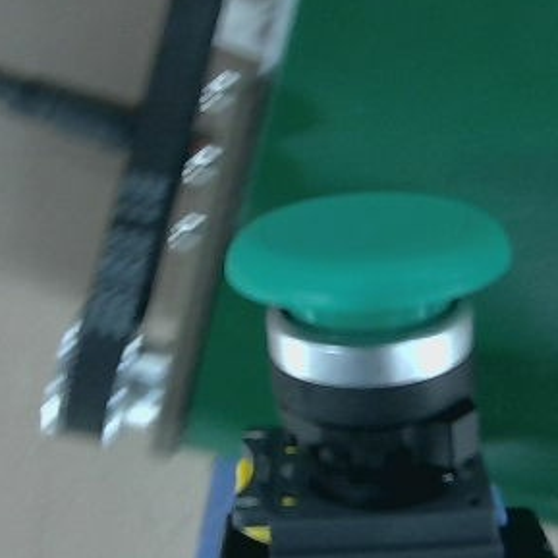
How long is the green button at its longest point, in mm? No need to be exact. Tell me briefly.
In the real world, the longest dimension of the green button is about 46 mm.

